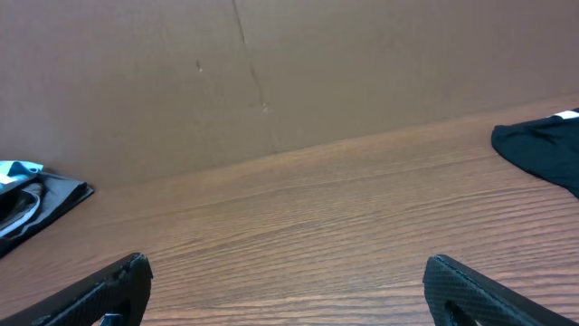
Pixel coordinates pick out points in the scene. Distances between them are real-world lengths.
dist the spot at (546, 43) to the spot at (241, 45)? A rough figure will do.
54 centimeters
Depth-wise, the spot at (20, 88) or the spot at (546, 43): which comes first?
the spot at (546, 43)
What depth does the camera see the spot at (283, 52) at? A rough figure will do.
55 centimeters
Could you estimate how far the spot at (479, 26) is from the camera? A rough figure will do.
51 centimeters
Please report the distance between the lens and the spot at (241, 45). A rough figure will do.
55 centimeters
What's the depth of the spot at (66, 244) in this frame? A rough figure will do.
53 centimeters
